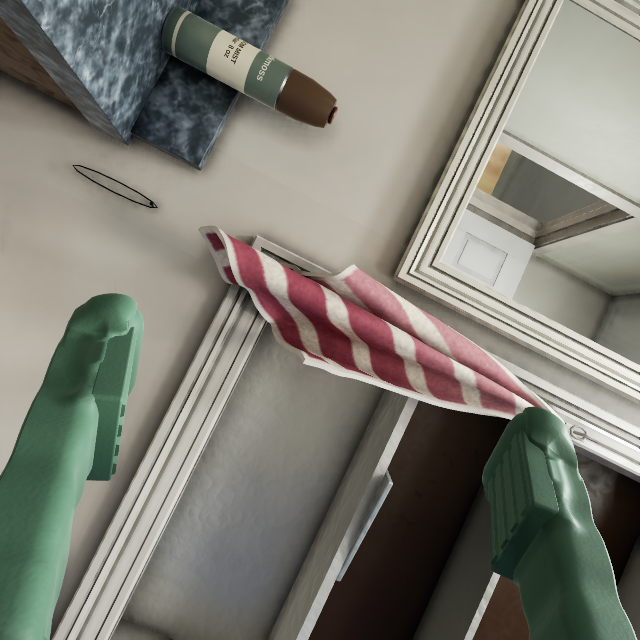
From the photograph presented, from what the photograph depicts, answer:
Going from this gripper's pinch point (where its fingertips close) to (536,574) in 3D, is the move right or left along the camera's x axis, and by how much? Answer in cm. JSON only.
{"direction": "right", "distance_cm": 4.2}

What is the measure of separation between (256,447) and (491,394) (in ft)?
1.31

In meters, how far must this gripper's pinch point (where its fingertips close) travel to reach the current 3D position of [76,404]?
0.07

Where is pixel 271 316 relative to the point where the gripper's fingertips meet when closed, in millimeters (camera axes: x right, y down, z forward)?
(-70, -26, 539)

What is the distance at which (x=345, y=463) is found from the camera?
841 mm

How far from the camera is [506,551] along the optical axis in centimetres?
10.4

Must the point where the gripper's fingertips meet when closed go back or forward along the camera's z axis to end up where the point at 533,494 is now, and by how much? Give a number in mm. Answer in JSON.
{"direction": "back", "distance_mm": 33}

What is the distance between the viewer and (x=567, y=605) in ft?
0.27

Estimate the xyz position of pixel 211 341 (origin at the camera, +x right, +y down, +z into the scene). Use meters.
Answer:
(-0.152, 0.030, 0.668)

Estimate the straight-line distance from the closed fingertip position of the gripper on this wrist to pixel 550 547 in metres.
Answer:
0.06

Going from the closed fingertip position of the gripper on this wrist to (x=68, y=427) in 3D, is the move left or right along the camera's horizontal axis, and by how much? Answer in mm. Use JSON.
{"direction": "left", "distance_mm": 45}

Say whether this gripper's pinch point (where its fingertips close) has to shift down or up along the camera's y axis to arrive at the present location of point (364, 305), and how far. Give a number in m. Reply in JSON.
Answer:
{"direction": "up", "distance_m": 0.040}

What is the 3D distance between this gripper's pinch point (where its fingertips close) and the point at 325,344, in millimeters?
554

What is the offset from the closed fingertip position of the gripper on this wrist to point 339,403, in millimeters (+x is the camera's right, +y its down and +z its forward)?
(33, 126, 709)

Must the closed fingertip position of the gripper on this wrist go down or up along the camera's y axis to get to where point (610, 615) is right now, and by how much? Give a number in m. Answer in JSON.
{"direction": "down", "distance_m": 0.028}

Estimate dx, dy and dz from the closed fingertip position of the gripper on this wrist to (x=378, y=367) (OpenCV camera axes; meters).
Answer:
(0.083, 0.048, 0.555)

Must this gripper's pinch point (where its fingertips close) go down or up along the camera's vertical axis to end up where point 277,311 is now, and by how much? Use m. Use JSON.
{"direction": "up", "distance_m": 0.033}

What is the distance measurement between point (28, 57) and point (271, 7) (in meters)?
0.34

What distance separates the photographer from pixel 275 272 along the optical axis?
0.59m

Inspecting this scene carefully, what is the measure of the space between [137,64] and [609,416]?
0.83m
